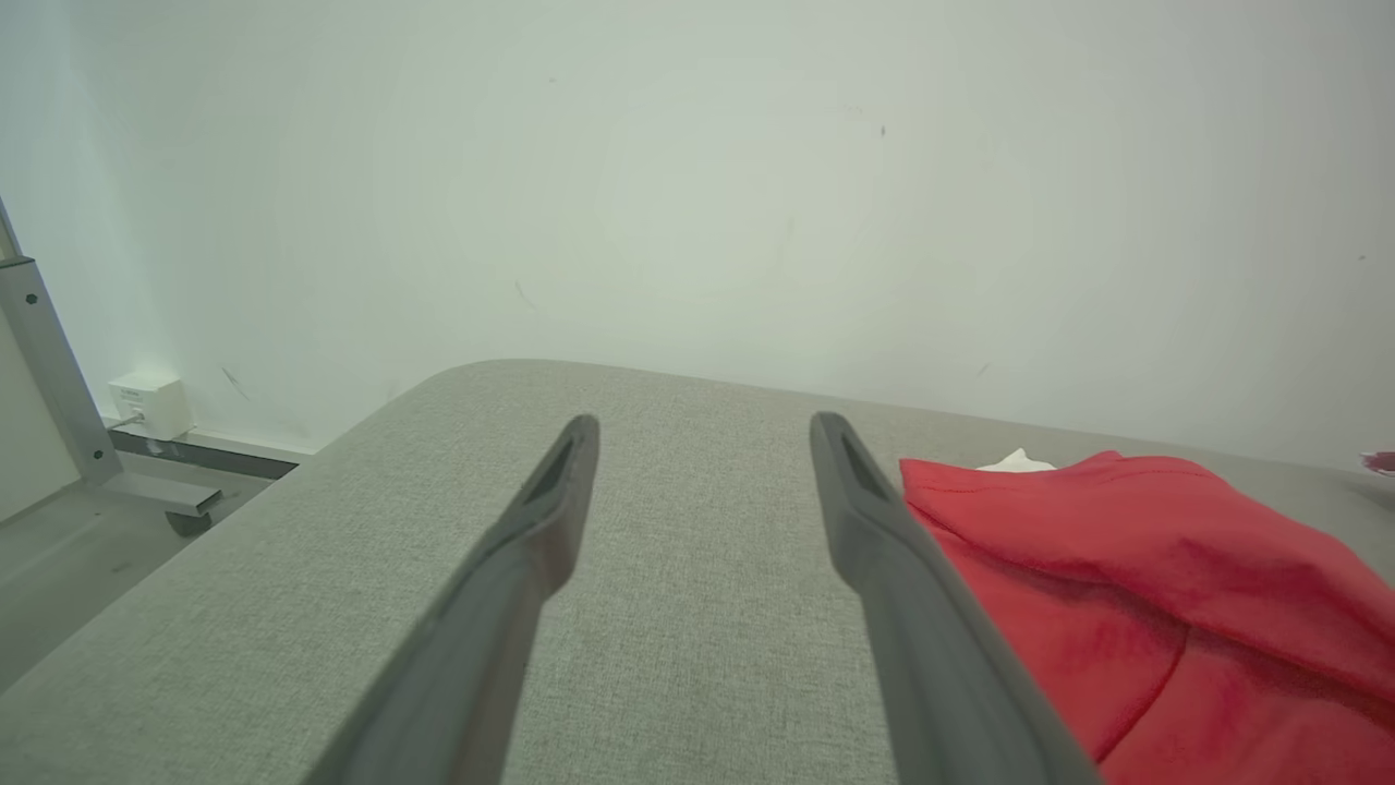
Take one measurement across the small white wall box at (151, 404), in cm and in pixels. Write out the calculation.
Physical size ≈ 10.5 cm
Edges: (142, 373), (162, 439)
Apparent size = √((162 - 142)² + (439 - 373)²) = 69 px
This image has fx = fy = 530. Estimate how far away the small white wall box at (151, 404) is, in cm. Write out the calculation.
Distance = focal length × physical size / apparent size = 530 × 10.5 / 69 = 80.7 cm
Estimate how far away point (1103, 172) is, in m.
0.551
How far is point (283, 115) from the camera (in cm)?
60.7
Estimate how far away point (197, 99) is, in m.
0.608
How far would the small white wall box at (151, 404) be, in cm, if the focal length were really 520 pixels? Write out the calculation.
Distance = focal length × physical size / apparent size = 520 × 10.5 / 69 = 79.1 cm
